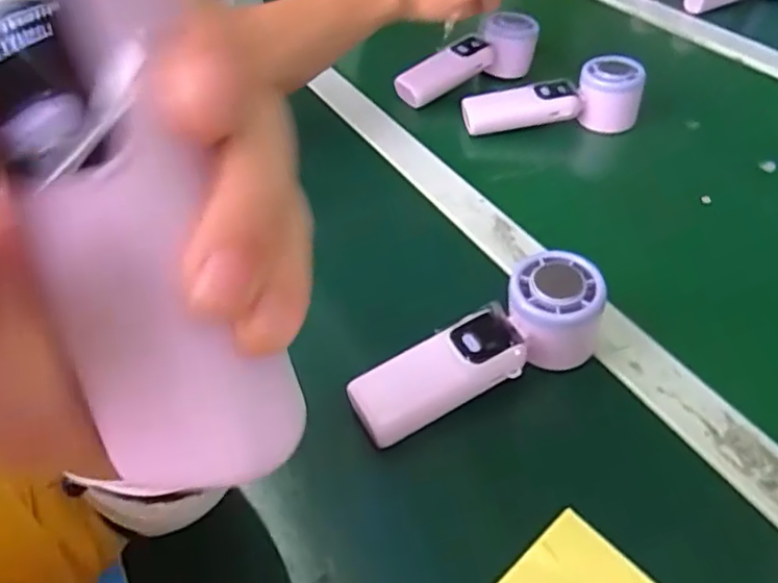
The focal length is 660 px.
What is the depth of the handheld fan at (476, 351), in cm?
39.3
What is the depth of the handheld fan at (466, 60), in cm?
70.4
